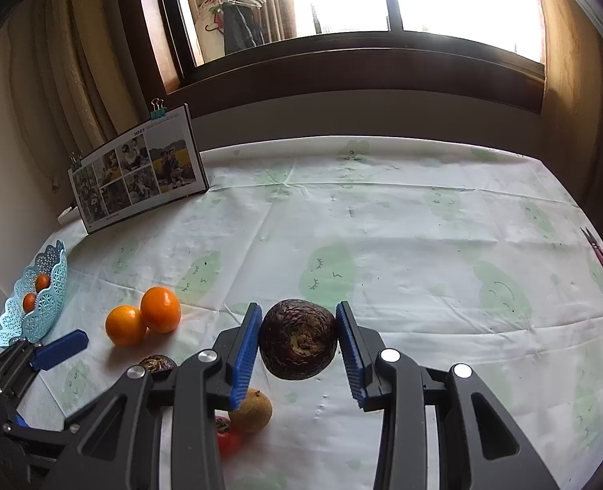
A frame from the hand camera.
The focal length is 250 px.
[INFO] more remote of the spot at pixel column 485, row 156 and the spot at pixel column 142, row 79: the spot at pixel column 142, row 79
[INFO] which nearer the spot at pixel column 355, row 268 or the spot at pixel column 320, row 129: the spot at pixel column 355, row 268
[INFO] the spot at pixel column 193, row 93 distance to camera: 610 mm
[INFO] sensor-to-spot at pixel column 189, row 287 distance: 213 mm
